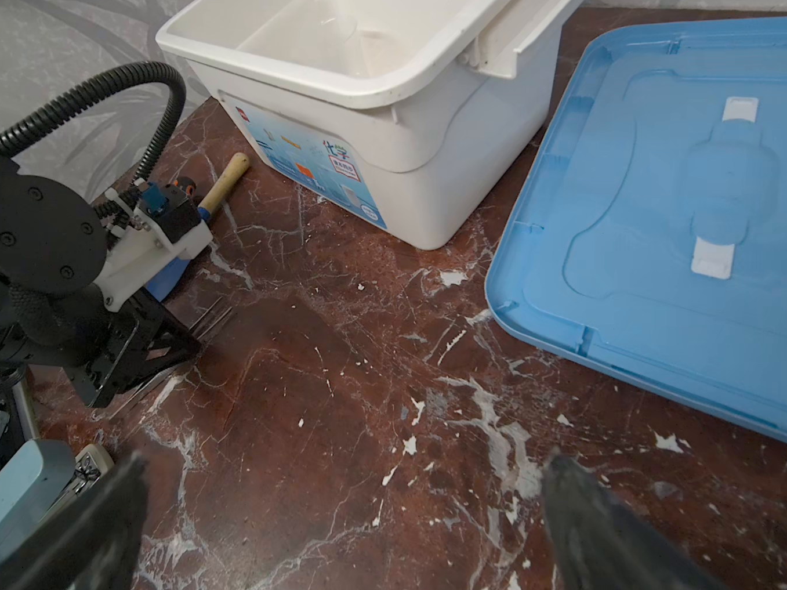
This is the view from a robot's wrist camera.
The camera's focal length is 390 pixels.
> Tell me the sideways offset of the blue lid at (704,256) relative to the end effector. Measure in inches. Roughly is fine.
9 inches to the right
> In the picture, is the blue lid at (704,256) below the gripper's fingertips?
no
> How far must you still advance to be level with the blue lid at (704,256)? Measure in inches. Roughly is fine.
6 inches
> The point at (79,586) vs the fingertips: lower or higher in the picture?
lower
